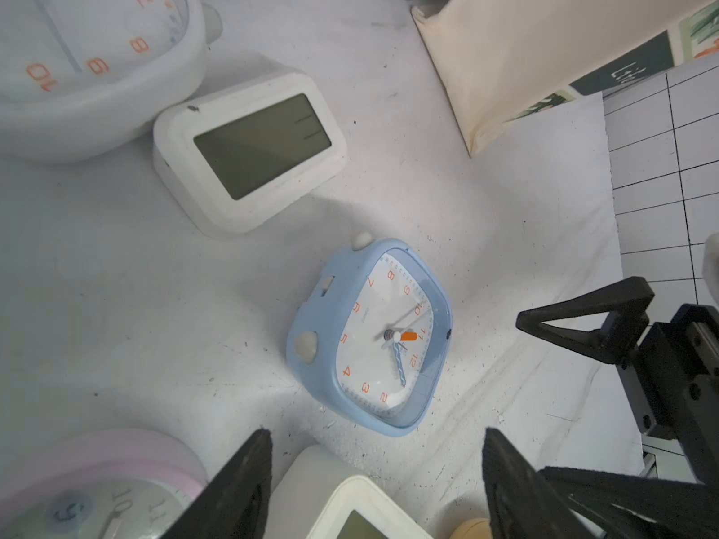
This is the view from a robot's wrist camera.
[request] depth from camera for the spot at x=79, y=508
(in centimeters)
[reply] I'd estimate 10.3 centimeters.
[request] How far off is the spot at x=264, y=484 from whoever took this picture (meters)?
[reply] It's 0.090 meters away.
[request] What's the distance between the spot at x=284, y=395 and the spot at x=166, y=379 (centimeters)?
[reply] Approximately 5.7 centimeters.
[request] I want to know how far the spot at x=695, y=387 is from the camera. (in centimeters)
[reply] Maybe 15.1 centimeters.
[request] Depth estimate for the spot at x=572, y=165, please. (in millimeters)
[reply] I'd estimate 467 millimeters.
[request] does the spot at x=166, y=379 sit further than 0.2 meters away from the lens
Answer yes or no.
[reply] No.
